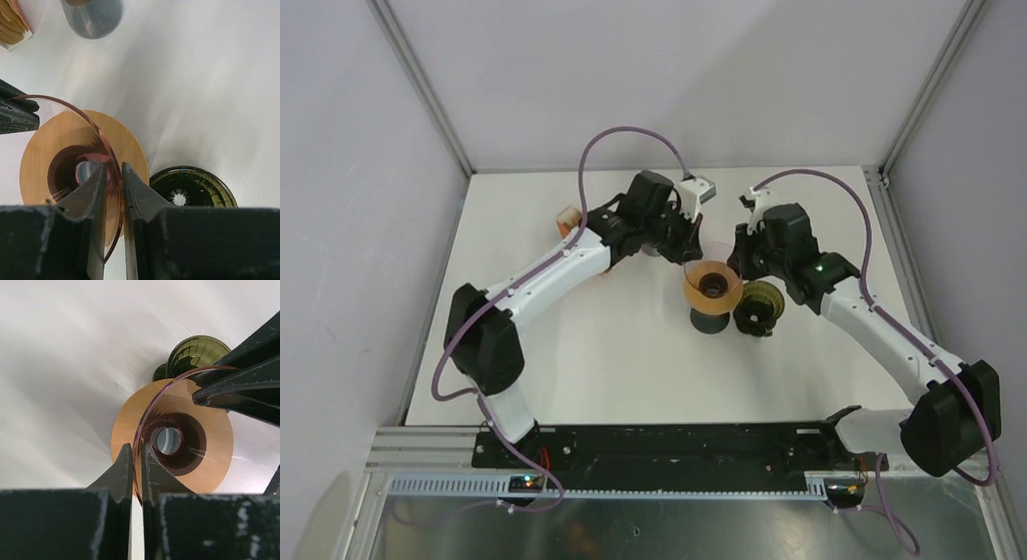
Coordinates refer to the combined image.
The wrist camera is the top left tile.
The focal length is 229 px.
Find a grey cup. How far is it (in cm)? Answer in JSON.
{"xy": [93, 16], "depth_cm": 30.7}
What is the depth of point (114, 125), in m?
0.209
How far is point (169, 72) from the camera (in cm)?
32.6
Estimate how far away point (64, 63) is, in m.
0.363
